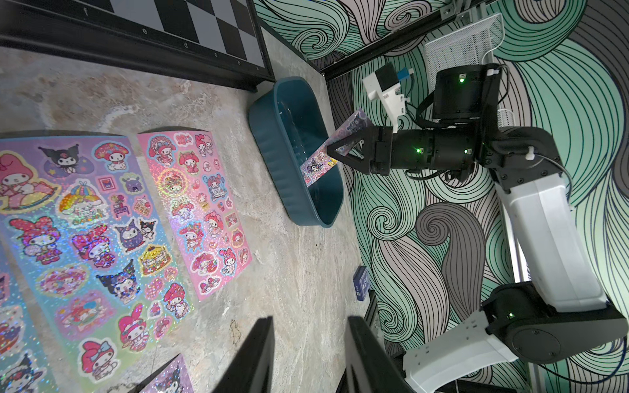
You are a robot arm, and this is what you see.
Q: Hey, is the shallow dark teal plastic tub at 289,112 within 30 cm of your fingertips right now? Write 1 for yes and 0 for no.
A: 0
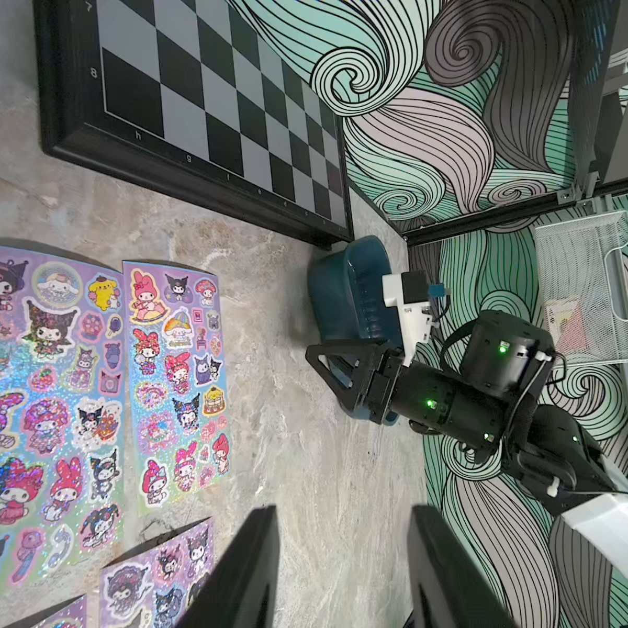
Q: Hey, is the chessboard at 175,105 within 70 cm of your fingertips right now? Write 1 for yes and 0 for no.
A: 1
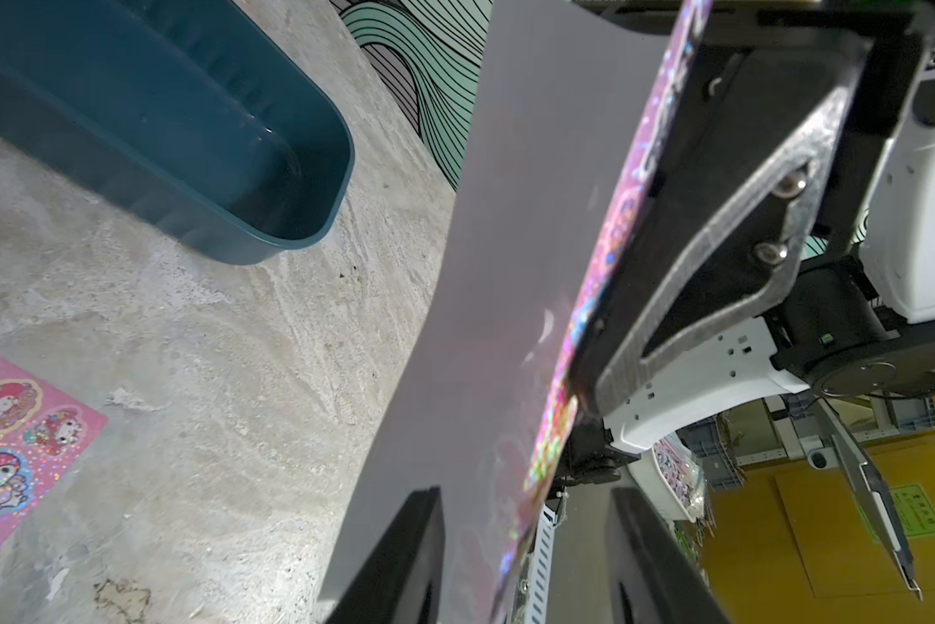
Q: Hey, is the sticker sheet at 18,419 within 50 cm of your fingertips right now? Write 1 for yes and 0 for no.
A: 1
